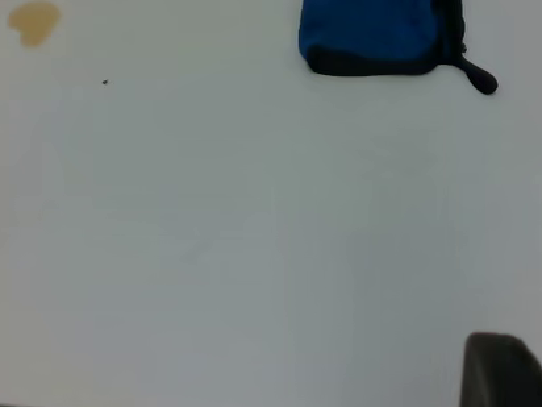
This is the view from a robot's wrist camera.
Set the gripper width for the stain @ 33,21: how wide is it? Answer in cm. 3.8 centimeters
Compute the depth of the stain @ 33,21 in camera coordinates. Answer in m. 0.636 meters
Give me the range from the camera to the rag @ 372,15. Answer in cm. 62.2 centimeters
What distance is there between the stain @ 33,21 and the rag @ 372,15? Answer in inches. 10.5 inches
